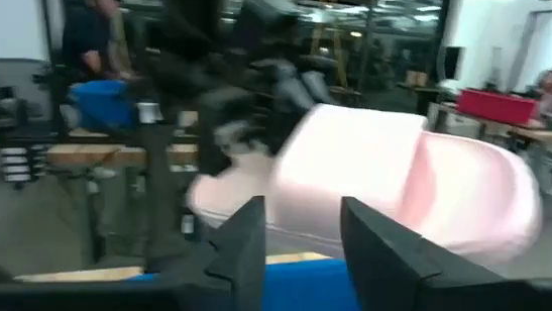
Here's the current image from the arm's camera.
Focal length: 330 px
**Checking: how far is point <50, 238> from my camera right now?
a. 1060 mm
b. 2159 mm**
b

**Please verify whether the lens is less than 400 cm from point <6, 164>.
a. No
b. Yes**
b

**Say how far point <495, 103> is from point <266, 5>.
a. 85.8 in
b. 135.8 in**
b

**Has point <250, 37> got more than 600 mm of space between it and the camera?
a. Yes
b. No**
b

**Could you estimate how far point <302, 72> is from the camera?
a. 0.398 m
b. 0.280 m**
b

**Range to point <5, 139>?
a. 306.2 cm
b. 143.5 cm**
b

